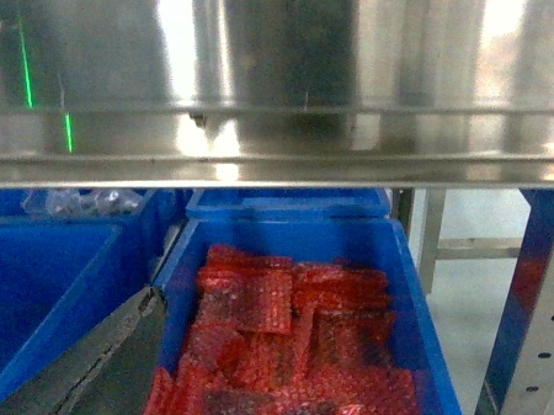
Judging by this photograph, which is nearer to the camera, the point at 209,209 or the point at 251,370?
the point at 251,370

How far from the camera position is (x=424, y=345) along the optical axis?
542mm

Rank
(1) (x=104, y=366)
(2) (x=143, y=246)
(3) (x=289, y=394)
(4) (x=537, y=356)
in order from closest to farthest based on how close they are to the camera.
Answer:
(1) (x=104, y=366) < (4) (x=537, y=356) < (3) (x=289, y=394) < (2) (x=143, y=246)

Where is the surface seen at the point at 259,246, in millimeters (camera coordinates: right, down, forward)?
(-30, 67, 852)

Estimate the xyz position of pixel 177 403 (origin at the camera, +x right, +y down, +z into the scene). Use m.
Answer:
(-0.109, 0.217, 0.563)

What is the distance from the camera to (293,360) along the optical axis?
0.666 m

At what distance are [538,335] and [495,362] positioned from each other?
0.093 metres

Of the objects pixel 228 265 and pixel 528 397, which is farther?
pixel 228 265

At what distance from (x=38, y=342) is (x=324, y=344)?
356mm

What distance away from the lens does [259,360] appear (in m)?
0.648

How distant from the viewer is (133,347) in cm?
8.8

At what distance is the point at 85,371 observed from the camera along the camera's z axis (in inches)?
3.04

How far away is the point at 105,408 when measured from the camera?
81 mm

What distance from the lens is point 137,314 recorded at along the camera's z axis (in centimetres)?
9.1

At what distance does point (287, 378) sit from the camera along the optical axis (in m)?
0.626

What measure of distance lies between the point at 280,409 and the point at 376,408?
0.363 ft

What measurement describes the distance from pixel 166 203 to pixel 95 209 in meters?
0.132

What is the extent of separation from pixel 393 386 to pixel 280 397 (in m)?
0.135

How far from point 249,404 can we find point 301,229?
33.0 cm

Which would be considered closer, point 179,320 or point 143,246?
point 179,320

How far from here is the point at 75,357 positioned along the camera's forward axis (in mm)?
81

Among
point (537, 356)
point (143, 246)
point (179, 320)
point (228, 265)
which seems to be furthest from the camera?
point (143, 246)

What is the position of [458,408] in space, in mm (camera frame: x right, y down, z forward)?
(173, 192, 463)
